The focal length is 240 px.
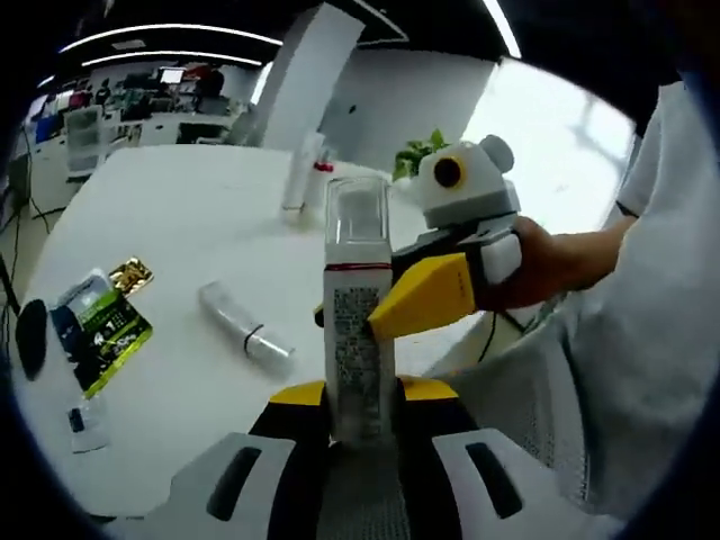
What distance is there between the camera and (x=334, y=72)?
86.48 inches

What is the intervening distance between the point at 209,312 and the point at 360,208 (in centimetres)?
19.9

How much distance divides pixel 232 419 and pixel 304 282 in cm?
21.0

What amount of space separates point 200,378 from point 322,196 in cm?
38.4

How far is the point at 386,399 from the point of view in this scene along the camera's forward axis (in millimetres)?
89

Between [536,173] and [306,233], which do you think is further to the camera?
[536,173]

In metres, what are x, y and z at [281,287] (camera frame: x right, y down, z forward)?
(-0.109, 0.022, 0.301)

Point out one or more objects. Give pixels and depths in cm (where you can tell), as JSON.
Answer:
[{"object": "silver tube", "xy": [245, 326], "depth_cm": 19.8}, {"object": "green sachet", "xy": [107, 326]}, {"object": "small gold packet", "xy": [133, 272]}, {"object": "pump bottle", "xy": [360, 326], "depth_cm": 9.0}, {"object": "white table", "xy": [181, 213], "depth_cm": 33.9}]

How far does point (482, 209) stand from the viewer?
0.154 metres

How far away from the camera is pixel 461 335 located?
35.8cm

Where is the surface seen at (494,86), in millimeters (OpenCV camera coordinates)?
(1404, -1994, 1703)

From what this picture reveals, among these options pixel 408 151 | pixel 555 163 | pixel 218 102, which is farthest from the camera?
pixel 218 102

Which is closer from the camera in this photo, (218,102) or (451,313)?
(451,313)

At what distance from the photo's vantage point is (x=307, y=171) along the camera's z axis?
40.4cm

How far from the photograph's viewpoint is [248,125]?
161.8 cm

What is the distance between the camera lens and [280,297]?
0.286 m

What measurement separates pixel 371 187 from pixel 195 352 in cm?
21.6

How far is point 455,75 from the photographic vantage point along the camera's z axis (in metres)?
1.944
